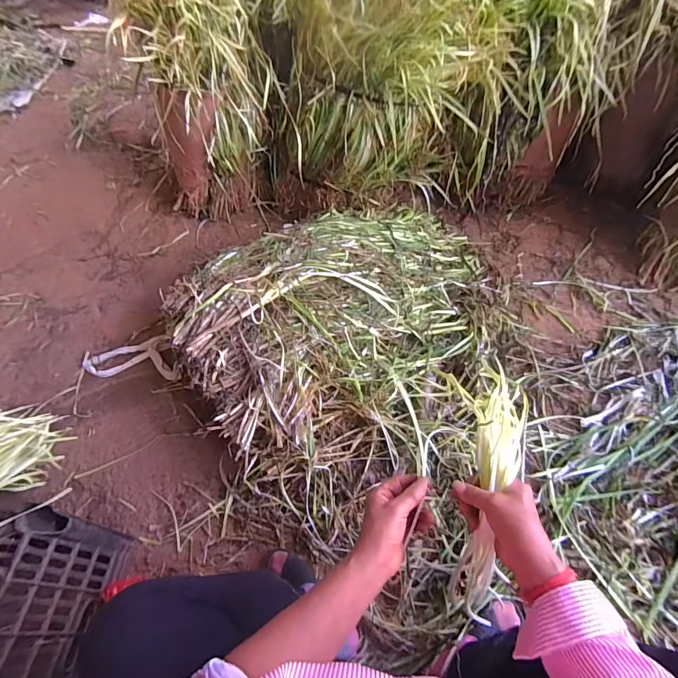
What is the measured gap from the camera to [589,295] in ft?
3.33

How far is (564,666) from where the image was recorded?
35.1 centimetres

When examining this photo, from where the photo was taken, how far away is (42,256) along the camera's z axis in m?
1.24

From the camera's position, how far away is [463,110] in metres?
0.96

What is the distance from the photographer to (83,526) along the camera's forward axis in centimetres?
67.5

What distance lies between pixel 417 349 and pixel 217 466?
0.53 meters

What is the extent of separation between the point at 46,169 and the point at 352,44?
1.27 metres

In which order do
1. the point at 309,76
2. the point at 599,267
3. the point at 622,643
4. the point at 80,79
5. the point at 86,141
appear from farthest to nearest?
the point at 80,79
the point at 86,141
the point at 599,267
the point at 309,76
the point at 622,643

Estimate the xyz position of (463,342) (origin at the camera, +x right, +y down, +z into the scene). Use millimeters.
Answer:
(297, 9, 950)

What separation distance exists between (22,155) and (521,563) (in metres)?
2.01

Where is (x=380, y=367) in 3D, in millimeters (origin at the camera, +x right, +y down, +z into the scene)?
(95, 65, 903)

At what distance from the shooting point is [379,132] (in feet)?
3.15

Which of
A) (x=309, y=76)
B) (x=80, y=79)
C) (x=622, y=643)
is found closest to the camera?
(x=622, y=643)

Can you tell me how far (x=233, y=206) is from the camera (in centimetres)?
125.6

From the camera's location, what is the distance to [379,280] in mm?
945

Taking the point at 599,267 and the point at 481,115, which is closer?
the point at 481,115

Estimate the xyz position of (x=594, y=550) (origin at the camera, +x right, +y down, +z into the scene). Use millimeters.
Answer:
(467, 387, 727)

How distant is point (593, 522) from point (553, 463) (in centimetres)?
12.0

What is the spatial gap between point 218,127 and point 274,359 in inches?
25.23

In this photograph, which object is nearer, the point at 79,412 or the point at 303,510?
the point at 303,510

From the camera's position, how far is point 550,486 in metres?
0.78

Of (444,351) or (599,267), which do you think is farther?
(599,267)

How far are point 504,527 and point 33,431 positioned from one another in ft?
2.66
